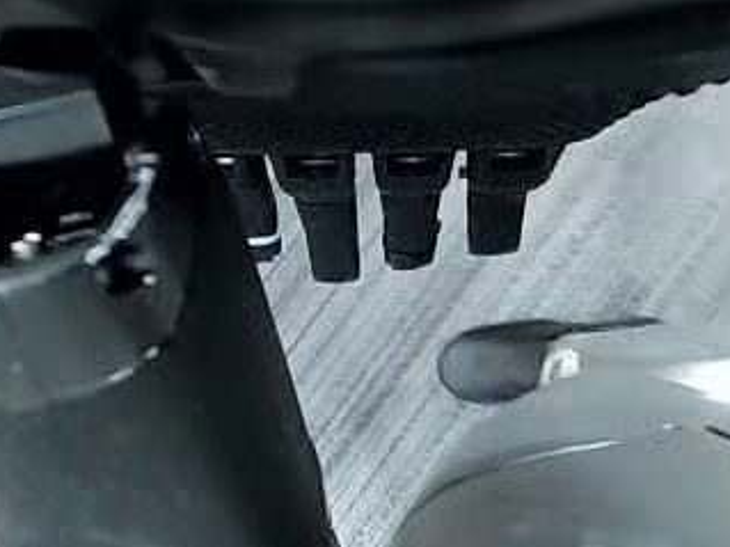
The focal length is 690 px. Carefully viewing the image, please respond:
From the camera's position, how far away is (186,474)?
0.207 ft

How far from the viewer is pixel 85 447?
0.192 ft

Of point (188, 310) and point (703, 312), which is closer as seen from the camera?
point (188, 310)

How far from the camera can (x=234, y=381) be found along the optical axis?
0.065 m

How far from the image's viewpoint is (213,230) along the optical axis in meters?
0.063

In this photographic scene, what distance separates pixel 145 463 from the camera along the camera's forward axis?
61 millimetres

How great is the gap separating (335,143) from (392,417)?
0.546 meters

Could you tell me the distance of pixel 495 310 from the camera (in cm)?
60.4

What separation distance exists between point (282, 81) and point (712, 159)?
0.619 m

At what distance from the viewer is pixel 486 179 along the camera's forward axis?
128 mm

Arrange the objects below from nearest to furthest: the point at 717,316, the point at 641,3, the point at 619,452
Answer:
the point at 641,3 < the point at 619,452 < the point at 717,316

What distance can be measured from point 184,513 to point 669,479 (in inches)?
4.86

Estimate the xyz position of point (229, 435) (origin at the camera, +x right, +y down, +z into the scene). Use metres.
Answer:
(-0.013, 0.016, 0.065)

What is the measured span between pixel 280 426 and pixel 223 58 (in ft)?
0.121

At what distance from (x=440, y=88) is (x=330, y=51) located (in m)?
0.011

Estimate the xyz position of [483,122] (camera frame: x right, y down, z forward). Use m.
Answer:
(0.012, -0.015, 0.072)

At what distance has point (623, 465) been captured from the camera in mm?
156

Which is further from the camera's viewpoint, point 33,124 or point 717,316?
point 717,316

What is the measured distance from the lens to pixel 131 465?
0.061m

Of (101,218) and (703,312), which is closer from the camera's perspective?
(101,218)

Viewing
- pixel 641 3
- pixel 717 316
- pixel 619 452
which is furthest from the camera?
pixel 717 316

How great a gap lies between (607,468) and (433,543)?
0.053 meters

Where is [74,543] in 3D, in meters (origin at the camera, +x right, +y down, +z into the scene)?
(-0.028, 0.026, 0.064)
